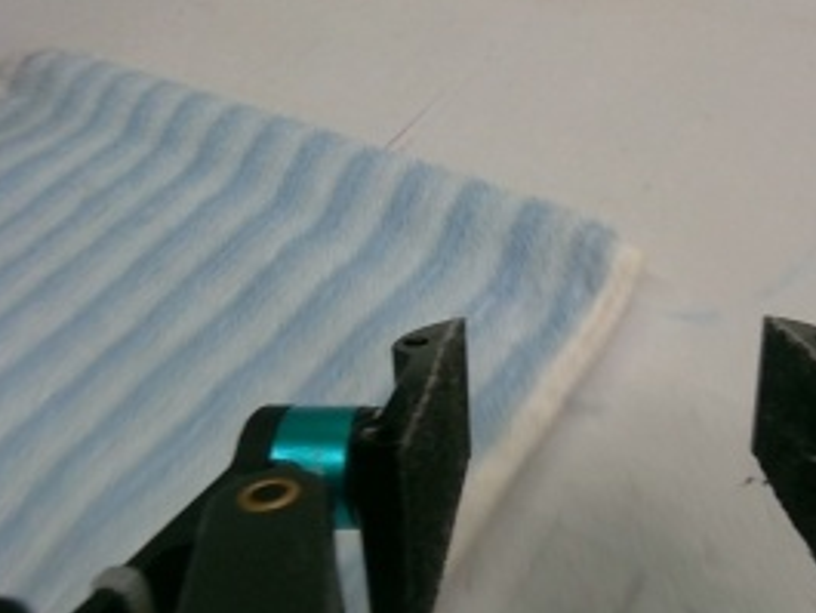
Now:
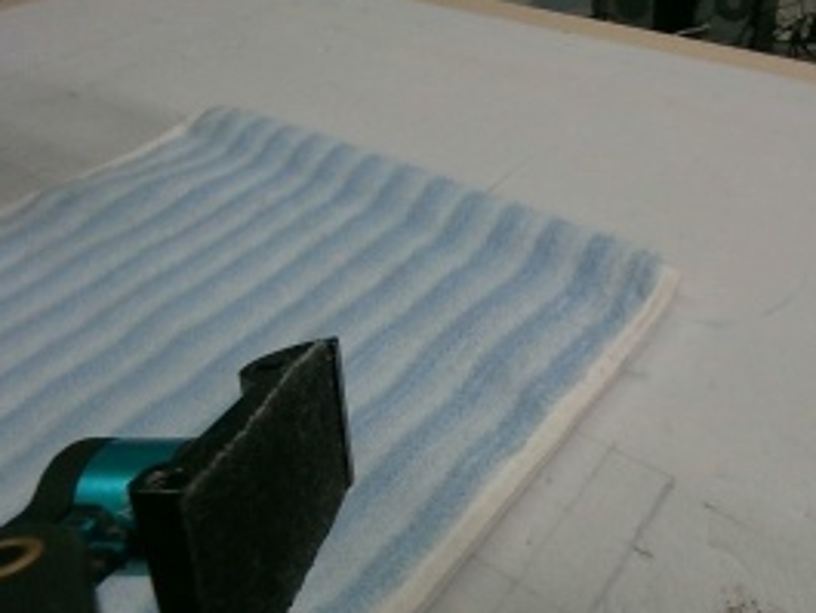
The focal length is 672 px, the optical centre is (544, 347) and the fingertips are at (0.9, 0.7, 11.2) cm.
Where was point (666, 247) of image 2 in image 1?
[625, 210]
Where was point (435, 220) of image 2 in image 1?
[314, 195]
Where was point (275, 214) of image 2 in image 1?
[107, 201]
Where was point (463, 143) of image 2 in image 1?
[354, 79]
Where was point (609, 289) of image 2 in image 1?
[546, 283]
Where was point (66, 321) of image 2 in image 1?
out of view
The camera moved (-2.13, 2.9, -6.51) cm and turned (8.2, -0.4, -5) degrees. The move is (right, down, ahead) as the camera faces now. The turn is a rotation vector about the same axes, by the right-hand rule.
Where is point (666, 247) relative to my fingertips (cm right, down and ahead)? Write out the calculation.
Same point in image 1: (625, 210)
Lens distortion: small
With the camera's turn undone = (625, 210) rotated by (-8.2, 0.4, 5) degrees = (636, 315)
Parallax in y = 315 - 247 = 68 px
Pixels from centre = 315 - 347 = -32 px
Depth = (focal length * move down - pixels from centre * move ahead) / parallax = (672 * 2.9 - (-32) * (-6.51)) / 68 = (1948.8 - 208.32) / 68 = 1740.48 / 68 = 25.6 cm
Right of the camera = (x - centre x) * depth / focal length = (666 - 544) * 25.6 / 672 = 4.6 cm
Down from the camera = (y - centre y) * depth / focal length = (247 - 347) * 25.6 / 672 = -3.8 cm
Offset = (right, down, depth) - fingertips = (4.6, -3.8, 25.6) - (0.9, 0.7, 11.2) = (3.7, -4.5, 14.4) cm
Between the fingers? no
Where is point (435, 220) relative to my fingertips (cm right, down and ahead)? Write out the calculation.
Same point in image 1: (314, 195)
Lens distortion: small
With the camera's turn undone = (314, 195) rotated by (-8.2, 0.4, 5) degrees = (334, 275)
Parallax in x = 334 - 435 = -101 px
Pixels from centre = 334 - 544 = -210 px
Depth = (focal length * move right - pixels from centre * move ahead) / parallax = (672 * (-2.13) - (-210) * (-6.51)) / (-101) = (-1431.36 - 1367.1) / (-101) = -2798.46 / (-101) = 27.7 cm
Right of the camera = (x - centre x) * depth / focal length = (435 - 544) * 27.7 / 672 = -4.5 cm
Down from the camera = (y - centre y) * depth / focal length = (220 - 347) * 27.7 / 672 = -5.2 cm
Offset = (right, down, depth) - fingertips = (-4.5, -5.2, 27.7) - (0.9, 0.7, 11.2) = (-5.4, -5.9, 16.5) cm
Between the fingers? no
